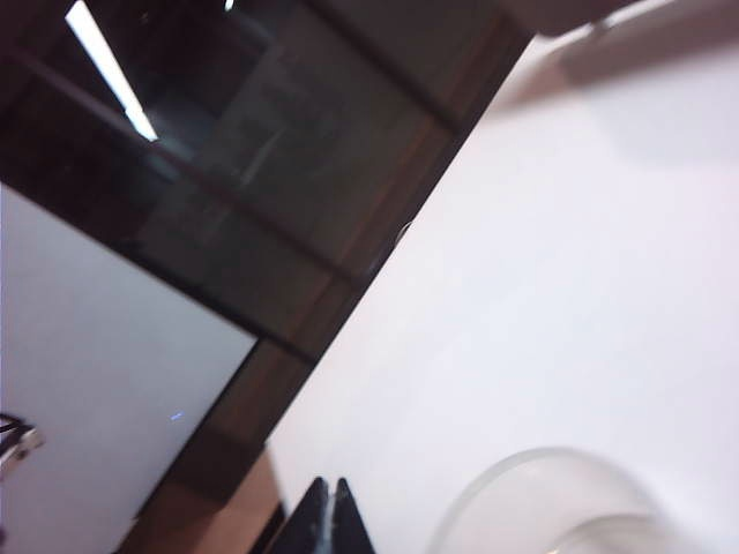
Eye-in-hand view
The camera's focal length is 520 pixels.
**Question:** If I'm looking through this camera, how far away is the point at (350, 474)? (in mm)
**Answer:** Roughly 569 mm

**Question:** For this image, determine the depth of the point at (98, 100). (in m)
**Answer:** Roughly 2.303 m

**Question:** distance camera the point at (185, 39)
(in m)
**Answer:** Roughly 2.408 m

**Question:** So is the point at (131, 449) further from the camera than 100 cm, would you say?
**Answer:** Yes

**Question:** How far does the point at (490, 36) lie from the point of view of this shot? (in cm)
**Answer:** Roughly 285.5 cm

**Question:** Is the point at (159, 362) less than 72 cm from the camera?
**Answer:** No

